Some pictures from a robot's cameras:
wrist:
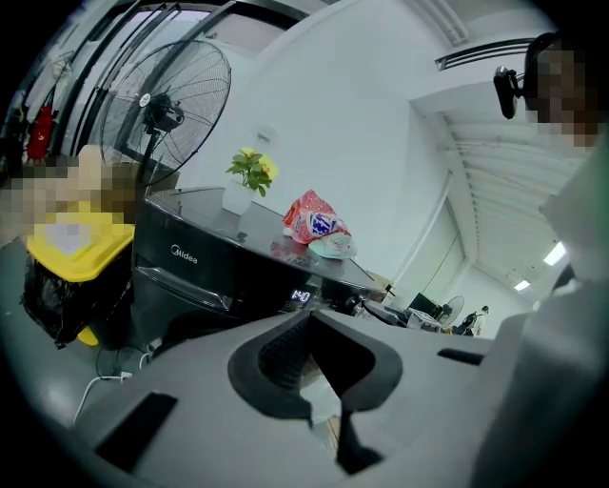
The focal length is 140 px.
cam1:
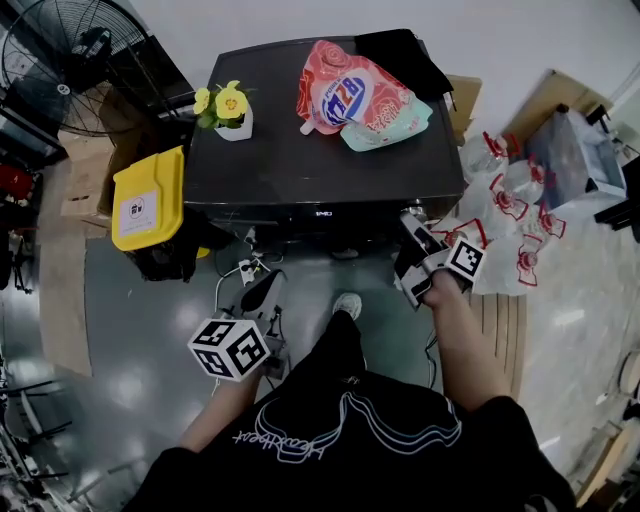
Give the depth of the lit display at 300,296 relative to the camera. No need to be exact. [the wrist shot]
approximately 254 millimetres
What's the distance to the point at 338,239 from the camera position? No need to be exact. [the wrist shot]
approximately 371 millimetres
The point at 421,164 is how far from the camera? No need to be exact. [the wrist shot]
approximately 1175 millimetres
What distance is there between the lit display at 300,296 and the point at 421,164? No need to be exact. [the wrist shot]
approximately 1782 millimetres
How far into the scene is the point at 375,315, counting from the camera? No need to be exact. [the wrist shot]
approximately 286 millimetres
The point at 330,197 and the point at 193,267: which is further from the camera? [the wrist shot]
the point at 330,197
